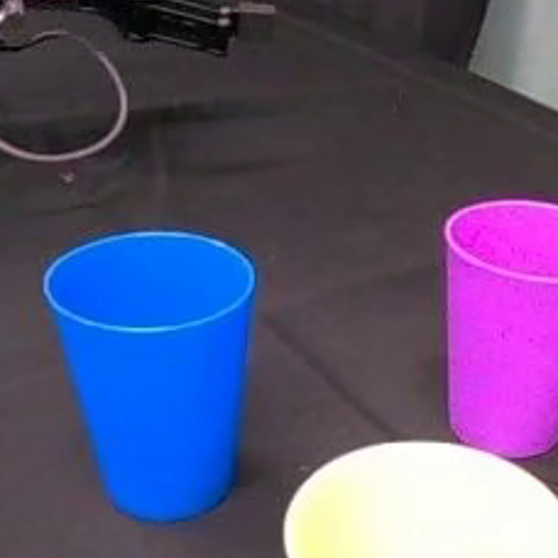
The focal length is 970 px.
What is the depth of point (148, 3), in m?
0.474
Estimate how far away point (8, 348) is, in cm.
40.6
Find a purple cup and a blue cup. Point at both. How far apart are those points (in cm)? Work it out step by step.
Purple cup: pixel (537, 356), depth ≈ 33.2 cm
Blue cup: pixel (152, 307), depth ≈ 33.1 cm
Gap in the image plane ≈ 13.3 cm
Depth gap = 33.2 - 33.1 = 0.1 cm
Distance = √(gap in the image plane² + depth gap²) = √(13.3² + 0.1²) = 13.3 cm
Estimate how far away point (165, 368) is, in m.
0.280
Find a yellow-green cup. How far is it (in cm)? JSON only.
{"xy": [434, 556], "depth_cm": 24.1}
